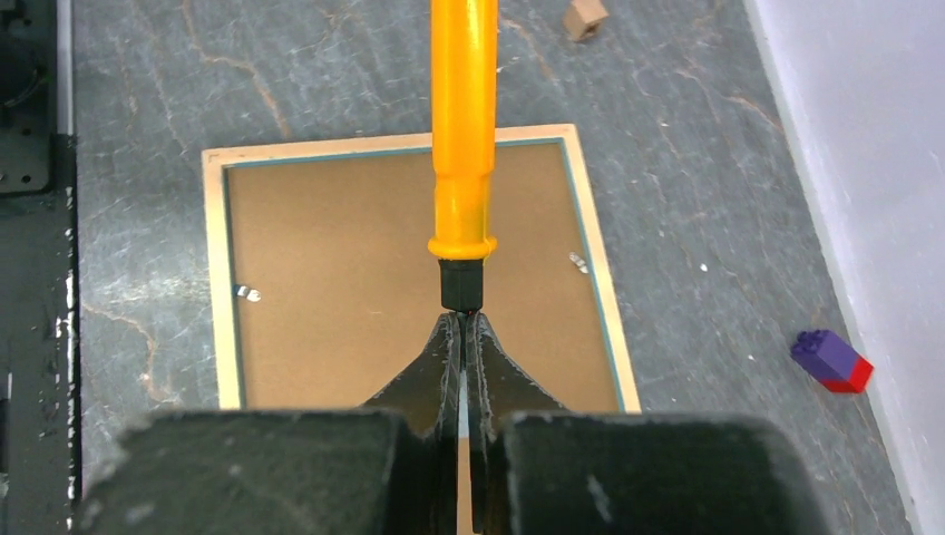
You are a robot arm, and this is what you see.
### What's the spatial distance between the small wooden block seen at x=582, y=25 and the purple-and-red block seen at x=825, y=356? Use a full sentence.
Taking depth into account, the small wooden block seen at x=582, y=25 and the purple-and-red block seen at x=825, y=356 are 40.2 cm apart.

### Not the length, the width: how wide is the purple-and-red block seen at x=825, y=356? Use a full sentence.
The real-world width of the purple-and-red block seen at x=825, y=356 is close to 4.5 cm.

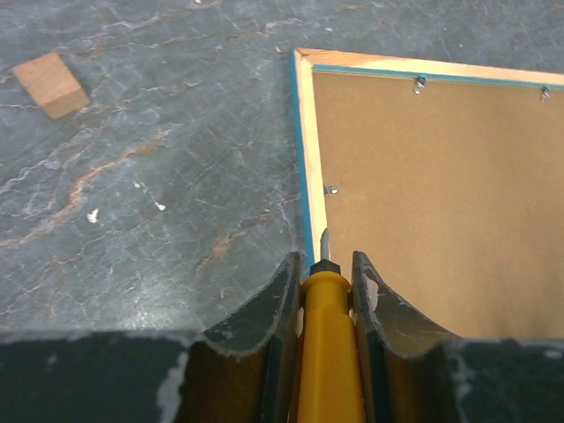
### Not the length, the width: how wide is the small wooden cube seen at x=45, y=77? Use a full sentence.
The real-world width of the small wooden cube seen at x=45, y=77 is close to 2.9 cm.

